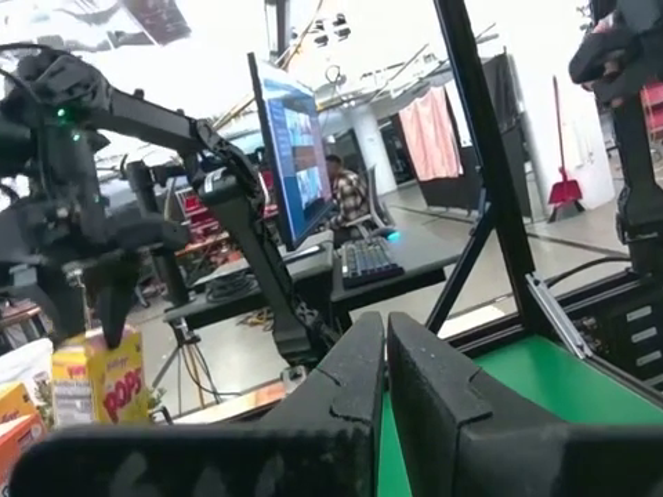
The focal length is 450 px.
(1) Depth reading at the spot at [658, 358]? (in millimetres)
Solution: 747 mm
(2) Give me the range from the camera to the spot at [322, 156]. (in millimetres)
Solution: 1517 mm
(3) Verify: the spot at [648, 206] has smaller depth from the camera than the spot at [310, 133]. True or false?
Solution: True
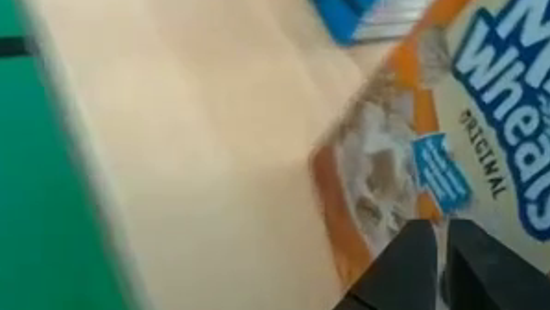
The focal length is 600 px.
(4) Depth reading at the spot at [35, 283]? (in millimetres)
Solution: 276 mm
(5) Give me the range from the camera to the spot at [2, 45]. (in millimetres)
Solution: 329 mm
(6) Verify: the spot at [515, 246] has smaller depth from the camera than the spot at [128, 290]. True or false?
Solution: True
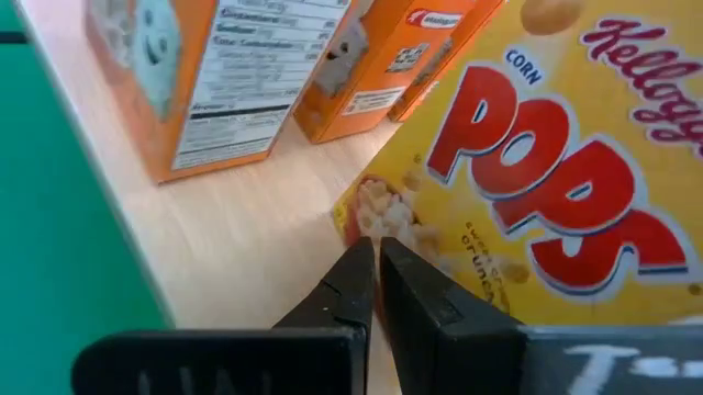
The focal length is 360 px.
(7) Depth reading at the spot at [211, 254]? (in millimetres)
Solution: 116 mm
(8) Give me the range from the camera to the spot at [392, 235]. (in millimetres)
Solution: 119 mm
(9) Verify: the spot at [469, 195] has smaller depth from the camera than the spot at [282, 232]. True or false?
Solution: True
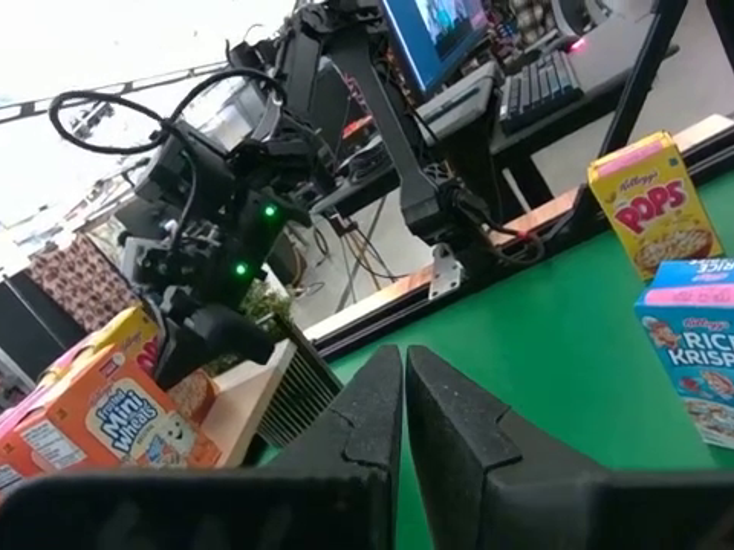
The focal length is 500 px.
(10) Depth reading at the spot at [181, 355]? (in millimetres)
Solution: 427 mm
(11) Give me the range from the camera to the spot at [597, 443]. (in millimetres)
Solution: 374 mm
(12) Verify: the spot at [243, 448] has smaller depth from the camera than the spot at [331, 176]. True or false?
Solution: True
